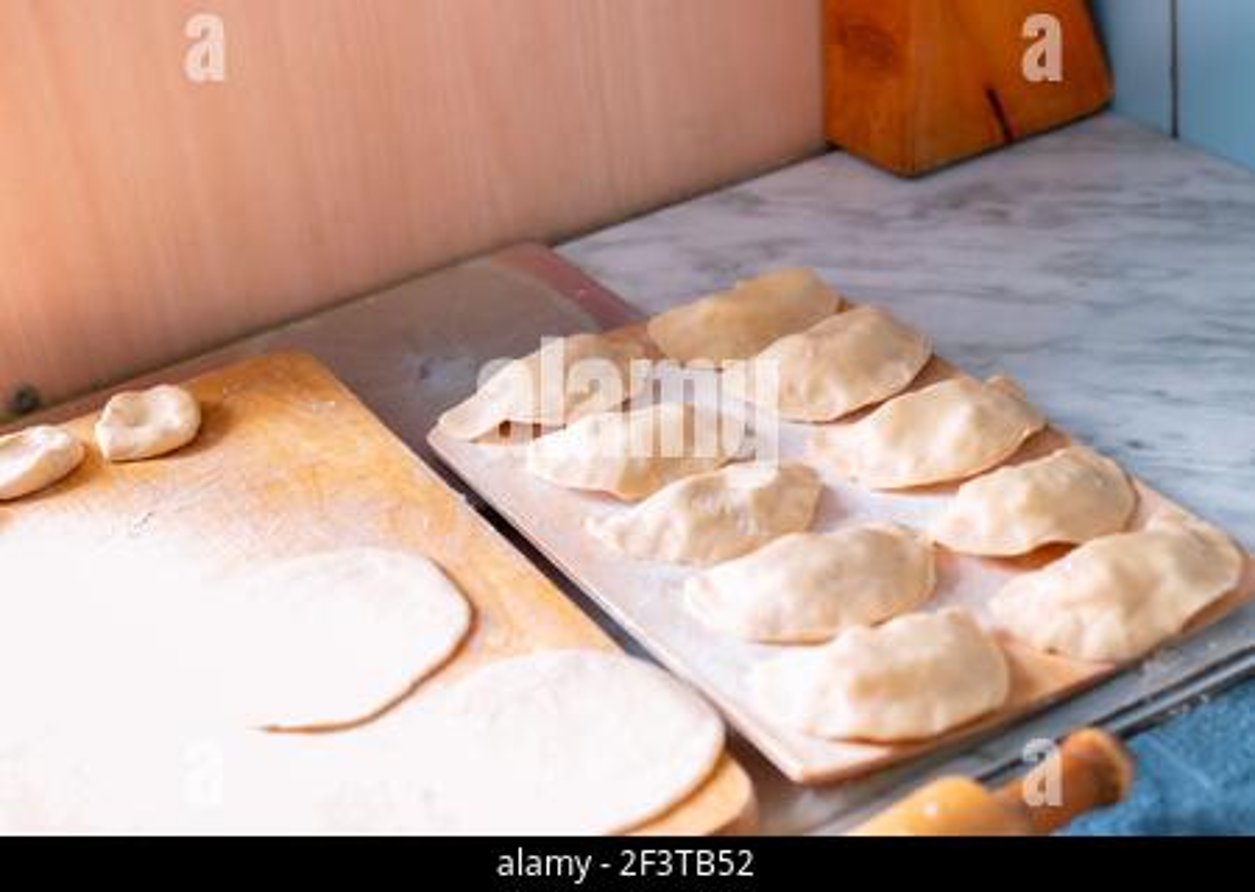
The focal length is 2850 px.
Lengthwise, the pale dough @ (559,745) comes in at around 14 cm.
